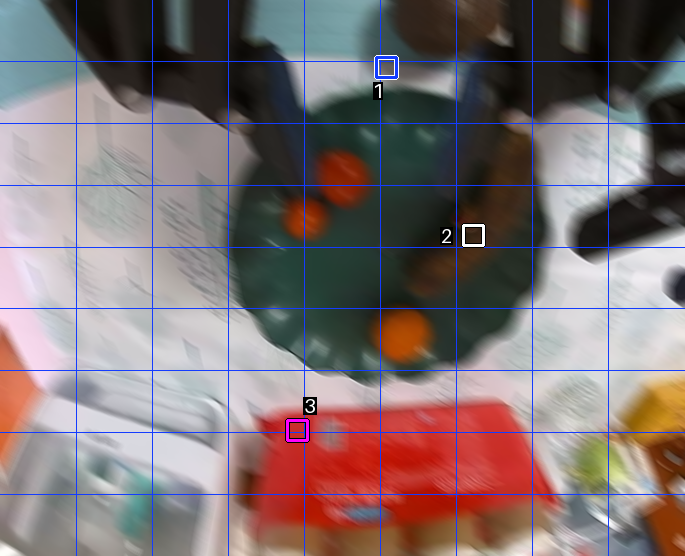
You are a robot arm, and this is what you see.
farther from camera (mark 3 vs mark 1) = Mark 3.
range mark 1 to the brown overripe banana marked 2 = 129 mm.
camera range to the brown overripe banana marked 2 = 229 mm.
